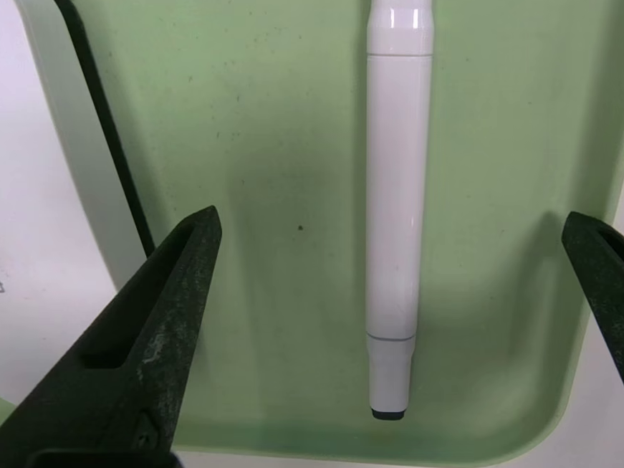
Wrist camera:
Query: Is the surface at (106,224) less than 200 mm out from the lens? (yes/no)
Result: Yes.
Query: depth of the surface at (330,282)
Measure in mm. A rough figure will do.
Result: Roughly 148 mm from the viewpoint.
Query: Estimate how far from the lens the surface at (140,188) is. Measure in mm. A rough figure will do.
Result: About 147 mm.
Query: Give me the depth of the surface at (541,11). Measure in mm. A rough figure will do.
Result: About 106 mm from the camera.
Query: What distance is the surface at (241,300) from the camera at (mm)? A rough figure will do.
Result: I'd say 157 mm.
